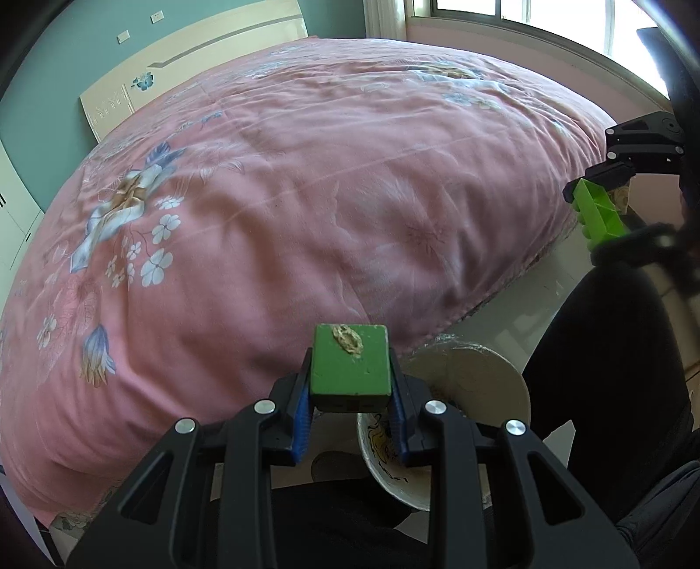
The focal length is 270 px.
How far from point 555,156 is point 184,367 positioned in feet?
1.44

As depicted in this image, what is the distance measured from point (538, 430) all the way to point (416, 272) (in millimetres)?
401

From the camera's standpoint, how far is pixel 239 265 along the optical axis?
0.16 m

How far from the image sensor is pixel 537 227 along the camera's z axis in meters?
0.25

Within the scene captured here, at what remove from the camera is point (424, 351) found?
0.35 m

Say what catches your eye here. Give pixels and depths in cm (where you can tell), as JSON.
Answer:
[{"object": "brick", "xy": [600, 215]}, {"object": "window", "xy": [525, 17]}, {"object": "cream headboard", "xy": [183, 65]}, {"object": "white trash bin", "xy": [481, 385], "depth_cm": 41.9}, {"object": "dark green block", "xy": [348, 365], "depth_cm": 9.6}, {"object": "pink floral quilt", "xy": [285, 197], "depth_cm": 17.8}]

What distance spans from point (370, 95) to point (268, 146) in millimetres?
183

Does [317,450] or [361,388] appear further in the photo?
[317,450]

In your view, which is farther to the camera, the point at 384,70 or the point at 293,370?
the point at 384,70

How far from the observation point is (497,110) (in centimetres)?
25.0

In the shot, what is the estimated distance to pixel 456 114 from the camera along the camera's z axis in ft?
0.78

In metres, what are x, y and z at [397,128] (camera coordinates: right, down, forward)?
(0.042, -0.153, 0.217)

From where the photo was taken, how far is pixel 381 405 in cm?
9.7

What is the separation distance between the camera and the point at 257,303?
0.528 feet

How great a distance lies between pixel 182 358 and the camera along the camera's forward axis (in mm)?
148

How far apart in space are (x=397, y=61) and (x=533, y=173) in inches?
16.92

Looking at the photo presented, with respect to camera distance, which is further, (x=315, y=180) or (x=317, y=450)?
(x=317, y=450)

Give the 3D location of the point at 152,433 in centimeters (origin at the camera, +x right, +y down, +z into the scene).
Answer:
(-15.3, 10.9, 14.0)
